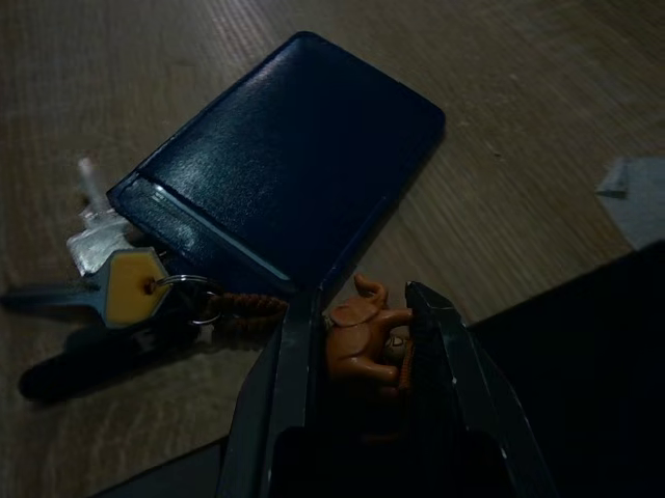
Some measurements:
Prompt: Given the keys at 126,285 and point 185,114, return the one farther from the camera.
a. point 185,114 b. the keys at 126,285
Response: a

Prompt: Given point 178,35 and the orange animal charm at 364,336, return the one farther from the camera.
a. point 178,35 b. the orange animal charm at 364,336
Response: a

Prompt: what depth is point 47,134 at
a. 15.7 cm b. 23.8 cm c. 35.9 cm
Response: a

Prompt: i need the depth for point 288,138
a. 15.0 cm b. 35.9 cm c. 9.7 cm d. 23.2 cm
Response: a

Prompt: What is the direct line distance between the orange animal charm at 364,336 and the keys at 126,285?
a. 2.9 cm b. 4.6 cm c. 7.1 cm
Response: c

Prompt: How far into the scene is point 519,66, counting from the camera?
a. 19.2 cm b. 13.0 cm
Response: a

